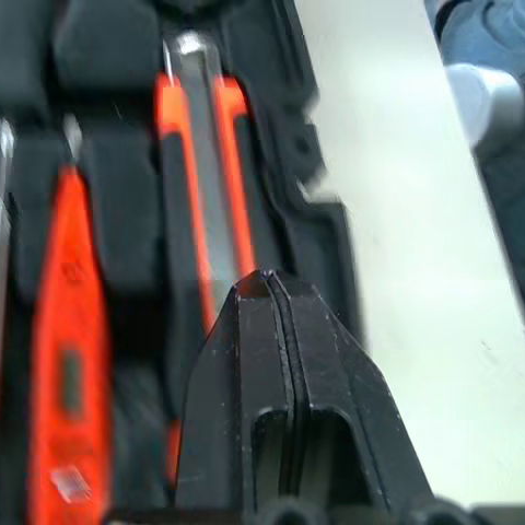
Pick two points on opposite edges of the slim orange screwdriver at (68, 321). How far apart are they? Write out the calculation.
Real size ≈ 1.8 cm
Opposite edges: (35, 321), (106, 321)
Size in the image = 106 - 35 = 71 px
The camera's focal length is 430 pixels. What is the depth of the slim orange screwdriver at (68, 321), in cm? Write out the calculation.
Depth = focal length · real size / size in the image = 430 · 1.8 / 71 = 10.9 cm
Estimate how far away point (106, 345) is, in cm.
11.4
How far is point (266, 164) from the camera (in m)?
0.135
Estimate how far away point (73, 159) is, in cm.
12.6
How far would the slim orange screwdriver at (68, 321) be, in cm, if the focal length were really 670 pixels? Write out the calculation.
Depth = focal length · real size / size in the image = 670 · 1.8 / 71 = 17.0 cm
